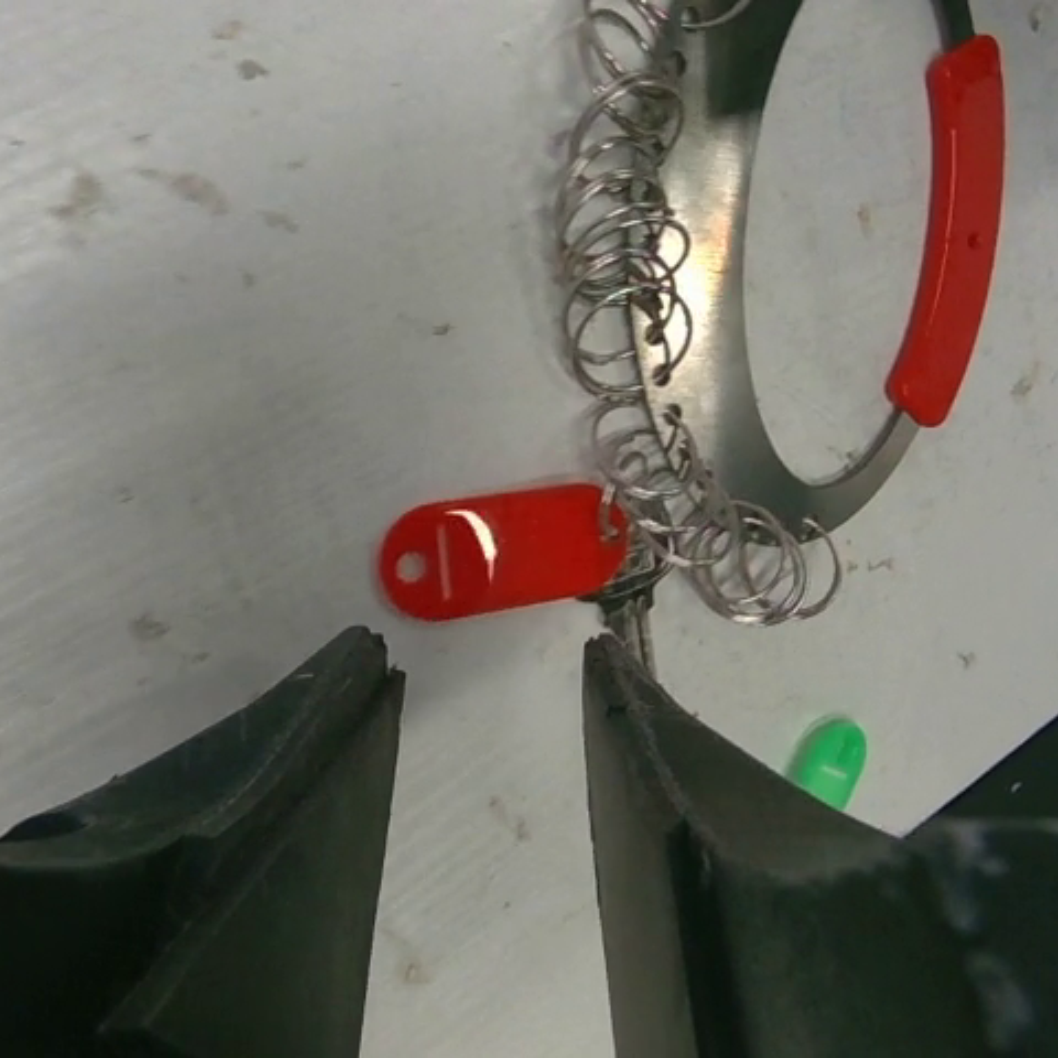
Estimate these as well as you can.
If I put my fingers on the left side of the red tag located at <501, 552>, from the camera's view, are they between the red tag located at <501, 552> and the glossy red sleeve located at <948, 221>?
No
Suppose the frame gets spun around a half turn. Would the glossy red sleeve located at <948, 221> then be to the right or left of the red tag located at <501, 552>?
Left
